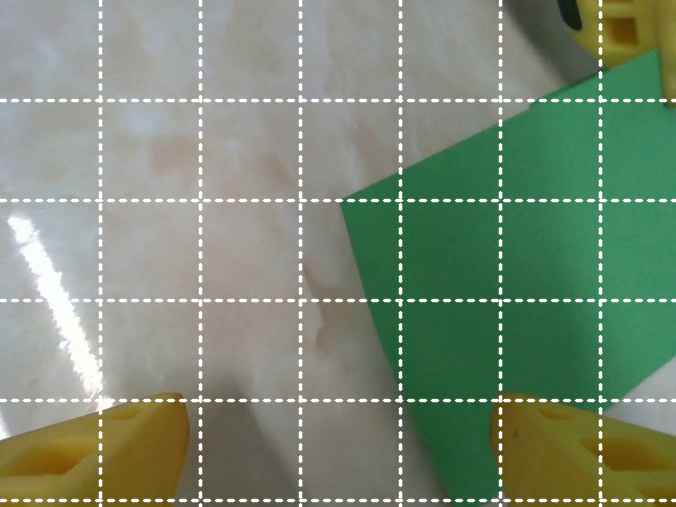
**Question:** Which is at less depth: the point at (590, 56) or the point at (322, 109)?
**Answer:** The point at (322, 109)

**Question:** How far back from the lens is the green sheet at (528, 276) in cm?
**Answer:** Around 11.0 centimeters

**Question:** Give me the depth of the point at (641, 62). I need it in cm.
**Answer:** Around 10.9 centimeters

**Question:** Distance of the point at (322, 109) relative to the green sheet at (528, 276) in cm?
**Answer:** Around 7.8 centimeters

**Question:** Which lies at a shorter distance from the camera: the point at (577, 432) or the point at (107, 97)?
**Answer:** The point at (577, 432)

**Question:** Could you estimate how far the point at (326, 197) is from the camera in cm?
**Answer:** Around 12.6 centimeters

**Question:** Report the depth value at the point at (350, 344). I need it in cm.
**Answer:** Around 11.9 centimeters

